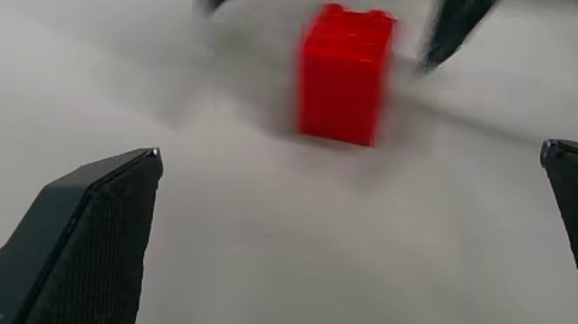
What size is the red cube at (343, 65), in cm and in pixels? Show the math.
Real size ≈ 4.6 cm
Edges: (332, 138), (352, 11)
Apparent size = √((352 − 332)² + (138 − 11)²) = 129 px
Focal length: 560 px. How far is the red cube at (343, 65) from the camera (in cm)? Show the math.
Depth = focal length × real size / apparent size = 560 × 4.6 / 129 = 20.0 cm
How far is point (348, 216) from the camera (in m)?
0.180
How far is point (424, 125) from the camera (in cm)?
21.5
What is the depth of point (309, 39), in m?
0.189
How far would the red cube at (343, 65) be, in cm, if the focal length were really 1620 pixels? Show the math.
Depth = focal length × real size / apparent size = 1620 × 4.6 / 129 = 57.8 cm
